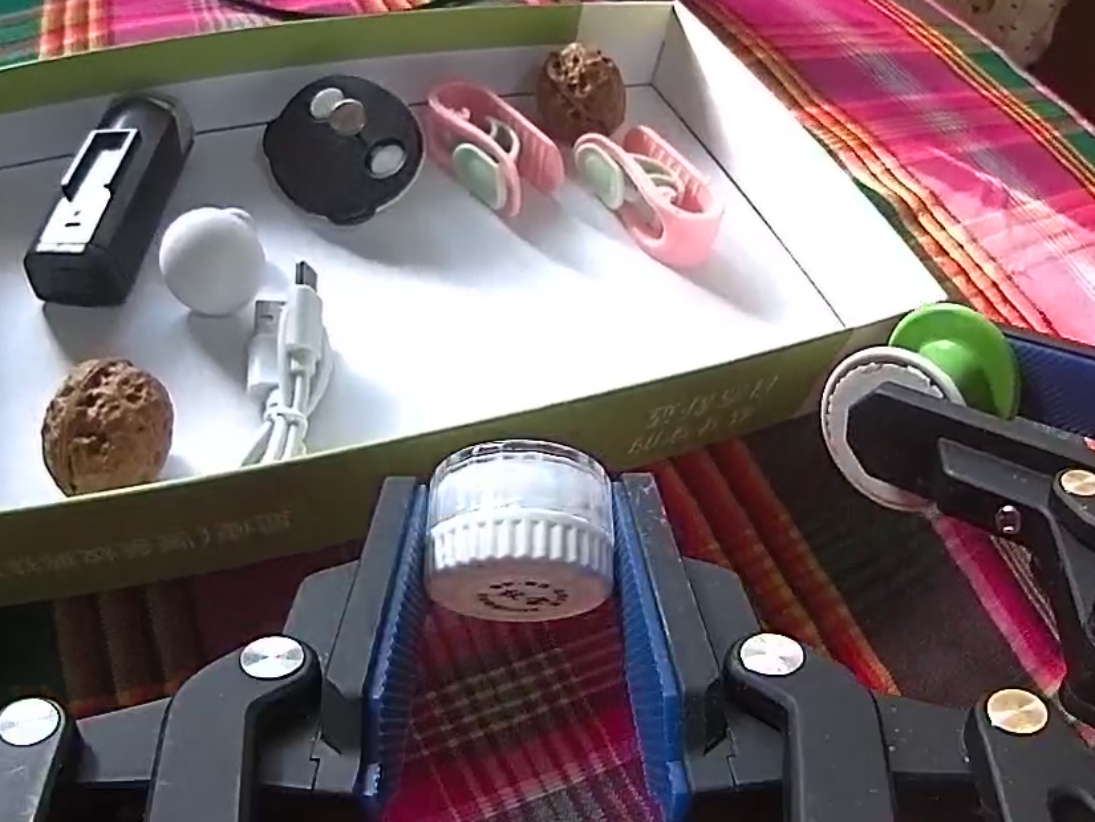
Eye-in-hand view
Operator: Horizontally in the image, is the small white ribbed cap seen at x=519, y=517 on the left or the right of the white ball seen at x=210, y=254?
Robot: Right.
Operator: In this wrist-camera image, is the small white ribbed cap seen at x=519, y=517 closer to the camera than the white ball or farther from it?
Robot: Closer.
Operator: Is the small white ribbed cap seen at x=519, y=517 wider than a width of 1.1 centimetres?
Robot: Yes.
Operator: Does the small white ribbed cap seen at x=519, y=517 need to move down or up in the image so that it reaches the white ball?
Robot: Up.
